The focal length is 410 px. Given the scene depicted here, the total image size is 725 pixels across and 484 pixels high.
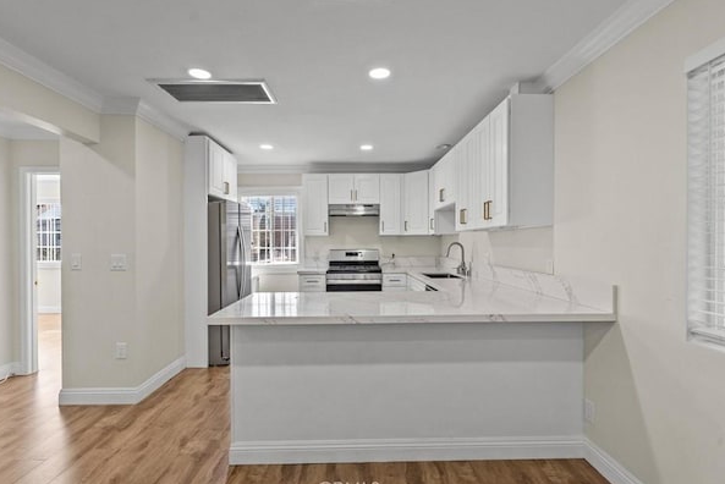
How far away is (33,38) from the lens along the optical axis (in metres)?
2.21

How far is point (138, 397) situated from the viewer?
3.31m

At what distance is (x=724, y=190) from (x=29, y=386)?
5.05 m

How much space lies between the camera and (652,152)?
188 centimetres

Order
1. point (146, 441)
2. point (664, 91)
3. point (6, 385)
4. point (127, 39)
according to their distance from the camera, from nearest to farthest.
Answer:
1. point (664, 91)
2. point (127, 39)
3. point (146, 441)
4. point (6, 385)

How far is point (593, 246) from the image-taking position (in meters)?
2.33

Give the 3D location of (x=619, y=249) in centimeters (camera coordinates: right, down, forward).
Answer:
(130, 4, 210)

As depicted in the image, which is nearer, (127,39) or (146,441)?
(127,39)

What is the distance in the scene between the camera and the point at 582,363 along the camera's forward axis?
8.04ft

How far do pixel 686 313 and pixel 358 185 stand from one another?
436 centimetres

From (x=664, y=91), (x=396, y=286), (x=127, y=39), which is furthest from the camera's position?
(x=396, y=286)

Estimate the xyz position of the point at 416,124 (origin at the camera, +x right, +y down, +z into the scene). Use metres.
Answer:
(0.51, -1.11, 3.85)

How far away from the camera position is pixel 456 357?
2421 millimetres

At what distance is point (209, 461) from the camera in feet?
7.86

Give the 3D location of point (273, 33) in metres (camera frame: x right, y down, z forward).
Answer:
(-0.47, -1.11, 2.15)

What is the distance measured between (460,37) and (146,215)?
283 centimetres

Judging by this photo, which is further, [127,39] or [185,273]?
[185,273]

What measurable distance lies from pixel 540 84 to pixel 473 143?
0.73 metres

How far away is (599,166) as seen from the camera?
89.2 inches

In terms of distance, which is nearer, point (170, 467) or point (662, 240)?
point (662, 240)

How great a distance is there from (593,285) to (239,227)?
3624 millimetres

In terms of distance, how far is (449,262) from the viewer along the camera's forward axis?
5.57 meters

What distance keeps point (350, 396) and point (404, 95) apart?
7.11ft
